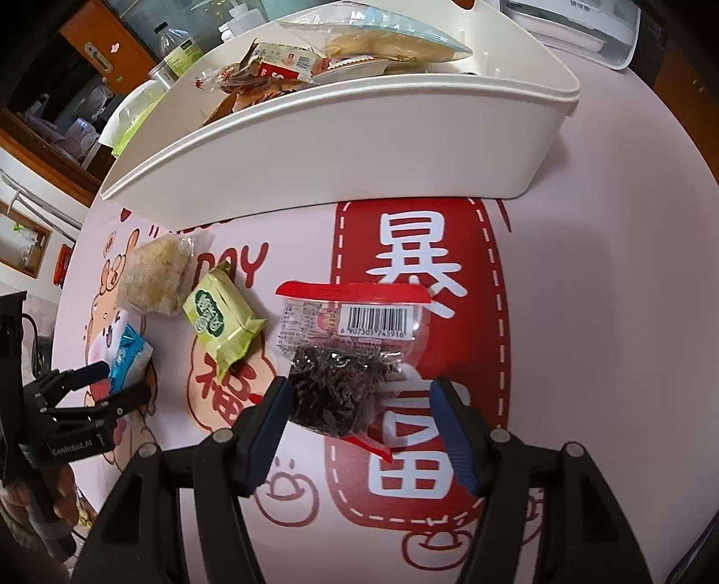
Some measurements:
In this image, the depth of the point at 381,118 is roughly 9 centimeters.
As for the point at 286,132 and the point at 151,227, the farther away is the point at 151,227.
From the lens, the point at 223,288 is about 16 centimeters away.
